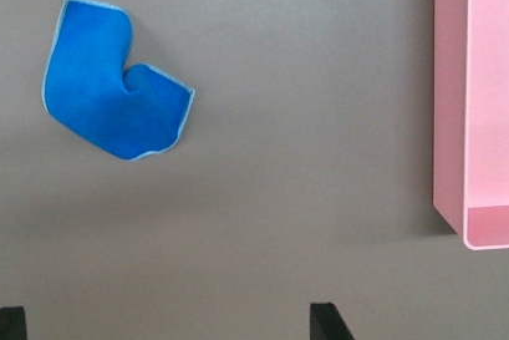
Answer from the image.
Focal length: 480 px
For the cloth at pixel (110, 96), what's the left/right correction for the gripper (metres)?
Left: 0.088 metres
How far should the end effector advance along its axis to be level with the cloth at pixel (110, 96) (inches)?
15.1 inches
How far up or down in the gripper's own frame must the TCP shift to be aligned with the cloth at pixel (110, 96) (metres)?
Up: 0.060 metres
